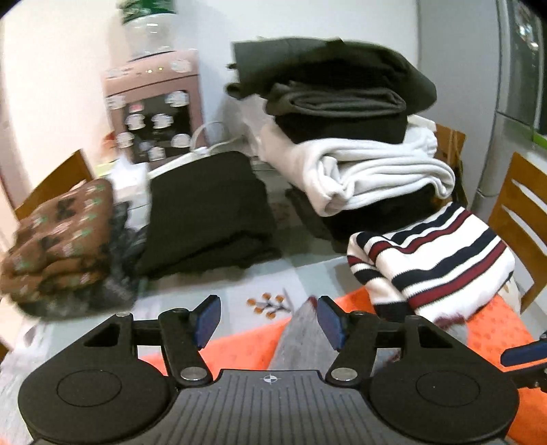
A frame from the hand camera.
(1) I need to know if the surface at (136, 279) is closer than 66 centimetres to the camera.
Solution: yes
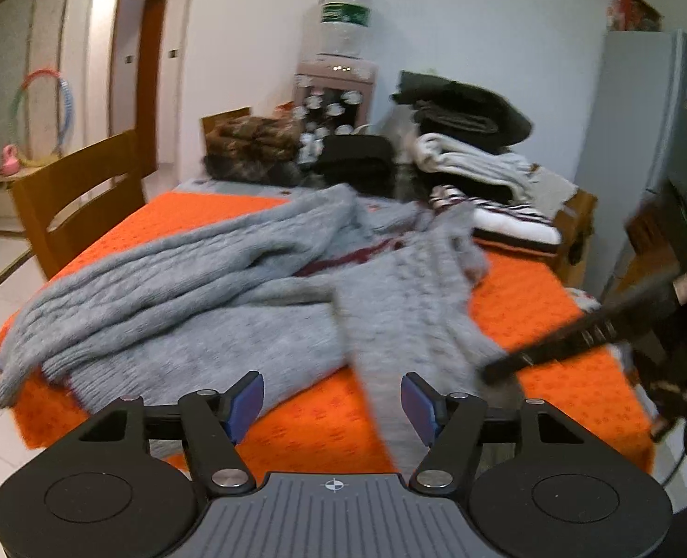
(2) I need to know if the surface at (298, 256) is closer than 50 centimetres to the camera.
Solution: yes
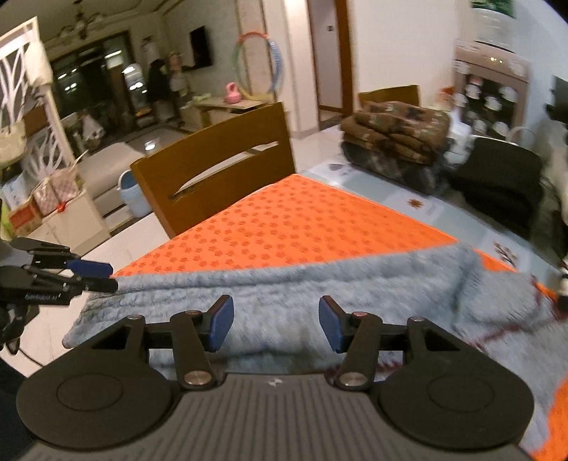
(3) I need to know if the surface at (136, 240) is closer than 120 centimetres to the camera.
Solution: no
